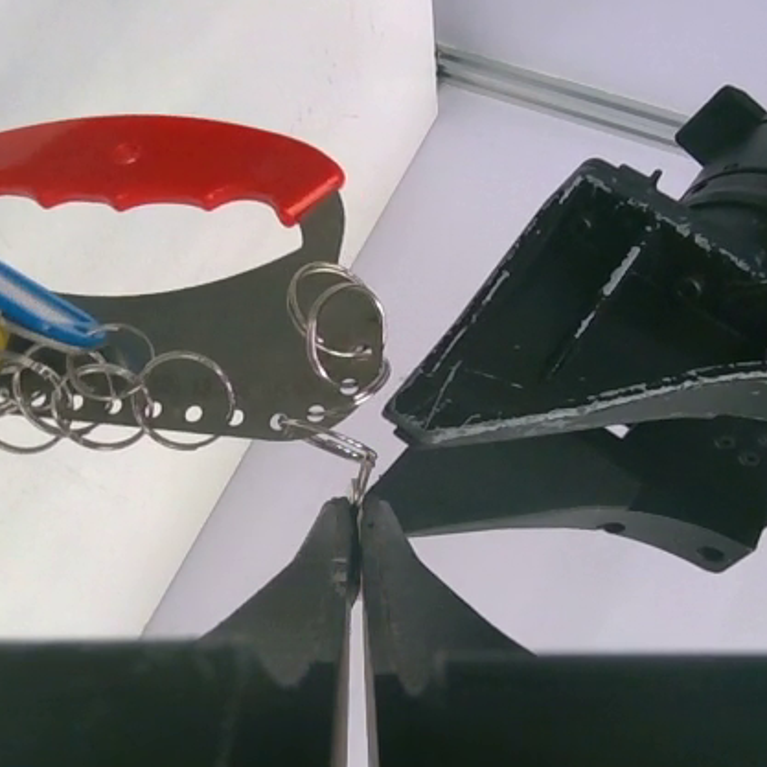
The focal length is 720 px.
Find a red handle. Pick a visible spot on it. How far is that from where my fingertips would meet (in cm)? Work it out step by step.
Where the fingertips would meet: pixel (355, 520), depth ≈ 14.9 cm
Red handle: pixel (125, 160), depth ≈ 17.4 cm
Forward = object depth − fingertip depth = 17.4 − 14.9 = 2.5 cm
Right of the fingertips ≈ -5.6 cm
Down from the fingertips ≈ -8.5 cm
Total distance = √(forward² + right² + down²) = √(2.5² + (-5.6)² + (-8.5)²) = 10.5 cm
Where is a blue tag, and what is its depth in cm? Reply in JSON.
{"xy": [26, 306], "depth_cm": 15.4}
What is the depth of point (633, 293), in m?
0.17
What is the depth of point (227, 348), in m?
0.16
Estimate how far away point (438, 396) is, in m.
0.16
